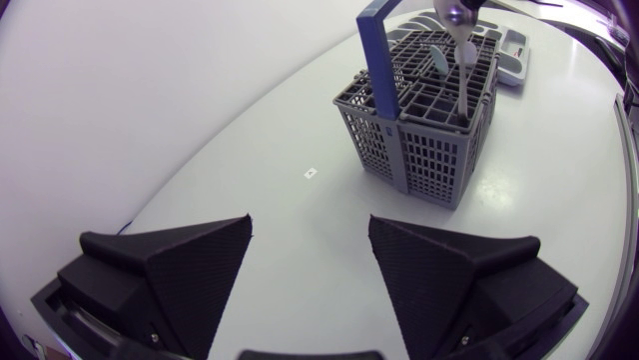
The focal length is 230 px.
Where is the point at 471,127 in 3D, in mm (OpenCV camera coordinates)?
(122, -27, 138)

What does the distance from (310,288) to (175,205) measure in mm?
396

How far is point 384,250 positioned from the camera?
0.298ft

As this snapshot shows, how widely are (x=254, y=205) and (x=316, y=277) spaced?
166 mm

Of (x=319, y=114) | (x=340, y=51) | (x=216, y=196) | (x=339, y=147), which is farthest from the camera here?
(x=340, y=51)

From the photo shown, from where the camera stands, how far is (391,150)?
8.37 inches

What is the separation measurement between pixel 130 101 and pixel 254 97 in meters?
0.36

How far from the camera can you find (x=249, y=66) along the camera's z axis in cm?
59.1

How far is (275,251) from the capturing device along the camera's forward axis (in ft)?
0.92

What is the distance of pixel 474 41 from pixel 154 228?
724 millimetres

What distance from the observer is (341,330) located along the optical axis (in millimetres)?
183

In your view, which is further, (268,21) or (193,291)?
(268,21)

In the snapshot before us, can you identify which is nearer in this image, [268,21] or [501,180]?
[501,180]

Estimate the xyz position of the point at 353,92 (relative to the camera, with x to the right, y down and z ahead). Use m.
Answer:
(0.048, -0.077, 0.236)

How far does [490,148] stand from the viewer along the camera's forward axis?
9.36 inches

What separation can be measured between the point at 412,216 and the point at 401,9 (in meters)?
1.04

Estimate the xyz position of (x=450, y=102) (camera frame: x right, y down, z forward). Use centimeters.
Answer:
(12.1, -5.2, 16.3)

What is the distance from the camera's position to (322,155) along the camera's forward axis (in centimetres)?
36.6

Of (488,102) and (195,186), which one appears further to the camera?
(195,186)

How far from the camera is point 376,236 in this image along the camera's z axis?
10.1cm

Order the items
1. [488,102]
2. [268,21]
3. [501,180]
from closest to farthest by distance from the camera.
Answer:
1. [488,102]
2. [501,180]
3. [268,21]

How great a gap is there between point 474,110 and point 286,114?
41.4cm

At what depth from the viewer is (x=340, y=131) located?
15.32 inches
